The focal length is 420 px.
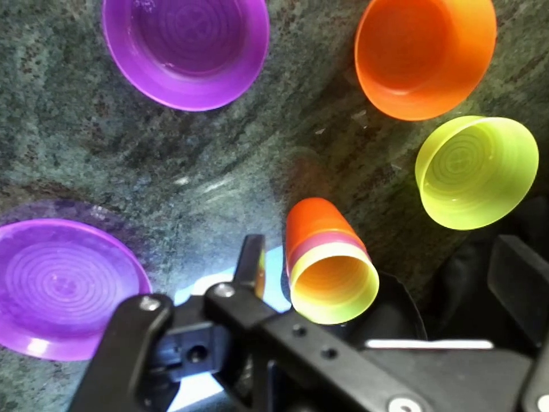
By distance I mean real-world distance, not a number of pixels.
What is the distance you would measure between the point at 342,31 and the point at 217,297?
0.321 metres

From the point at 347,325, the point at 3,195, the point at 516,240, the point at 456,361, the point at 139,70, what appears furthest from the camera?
the point at 347,325

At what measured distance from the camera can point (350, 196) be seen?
17.75 inches

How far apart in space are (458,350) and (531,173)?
15.02 inches

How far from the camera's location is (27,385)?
0.536 m

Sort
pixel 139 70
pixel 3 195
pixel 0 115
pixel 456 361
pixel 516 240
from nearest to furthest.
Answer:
pixel 456 361 < pixel 516 240 < pixel 139 70 < pixel 0 115 < pixel 3 195

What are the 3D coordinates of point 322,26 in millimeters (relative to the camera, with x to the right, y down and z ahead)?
(42, -157, 365)

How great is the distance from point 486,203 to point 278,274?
9.57 inches

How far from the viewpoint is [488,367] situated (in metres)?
0.086

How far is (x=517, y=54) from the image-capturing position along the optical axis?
0.392 metres

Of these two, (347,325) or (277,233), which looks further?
(347,325)

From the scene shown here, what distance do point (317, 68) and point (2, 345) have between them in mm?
469

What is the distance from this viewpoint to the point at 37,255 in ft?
1.454

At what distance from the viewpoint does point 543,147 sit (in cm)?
44.4

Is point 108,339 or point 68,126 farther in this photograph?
point 68,126

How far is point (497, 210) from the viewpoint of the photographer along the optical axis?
0.426 m

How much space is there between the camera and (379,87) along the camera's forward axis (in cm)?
38.8

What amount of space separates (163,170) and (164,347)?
0.329m

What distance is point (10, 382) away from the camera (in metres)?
0.529

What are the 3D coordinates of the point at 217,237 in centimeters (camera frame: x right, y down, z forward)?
(-6.2, 3.4, 45.9)

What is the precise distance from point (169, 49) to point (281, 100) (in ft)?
0.347

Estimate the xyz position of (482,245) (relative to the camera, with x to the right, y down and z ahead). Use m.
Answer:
(0.252, 0.048, 0.495)

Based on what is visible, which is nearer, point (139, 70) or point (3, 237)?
point (139, 70)
